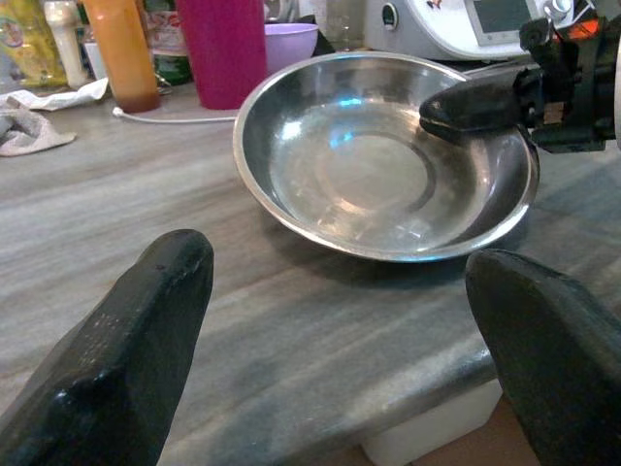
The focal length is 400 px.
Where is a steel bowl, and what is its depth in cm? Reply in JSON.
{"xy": [335, 155], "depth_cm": 24.6}
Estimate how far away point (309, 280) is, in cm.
18.3
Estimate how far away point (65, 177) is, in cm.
29.1
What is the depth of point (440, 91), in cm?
25.7
